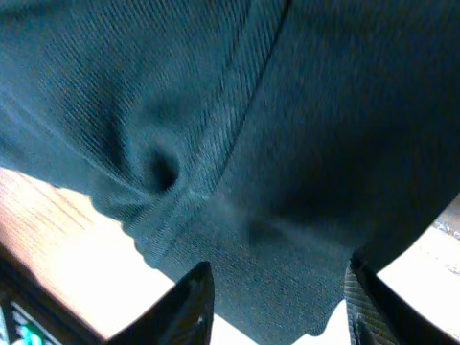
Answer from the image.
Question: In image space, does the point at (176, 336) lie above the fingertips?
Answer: No

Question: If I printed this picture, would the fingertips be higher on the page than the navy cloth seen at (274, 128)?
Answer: No

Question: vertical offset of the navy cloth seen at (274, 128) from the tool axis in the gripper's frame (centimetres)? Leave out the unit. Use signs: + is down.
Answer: -4

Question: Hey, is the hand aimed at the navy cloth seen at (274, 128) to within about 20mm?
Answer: No

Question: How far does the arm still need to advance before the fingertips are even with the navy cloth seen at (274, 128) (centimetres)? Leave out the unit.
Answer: 4

